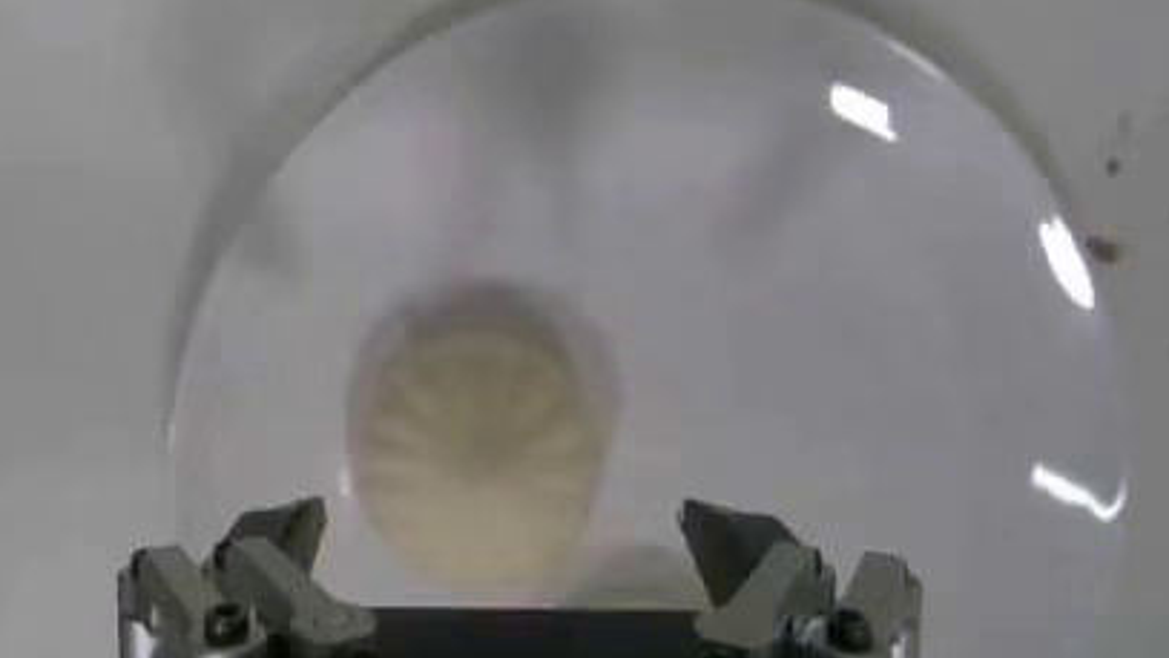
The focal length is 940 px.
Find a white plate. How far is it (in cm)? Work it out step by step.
Position in the image: (664, 147)
Endpoints: (606, 575), (817, 4)
Size in pixels = √((817 − 606)² + (575 − 4)²) = 609 px
Actual size ≈ 19.6 cm
Depth = focal length × actual size ÷ size in pixels = 940 × 19.6 ÷ 609 = 30.3 cm
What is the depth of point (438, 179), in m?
0.291
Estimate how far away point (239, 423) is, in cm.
29.2
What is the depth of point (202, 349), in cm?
28.3
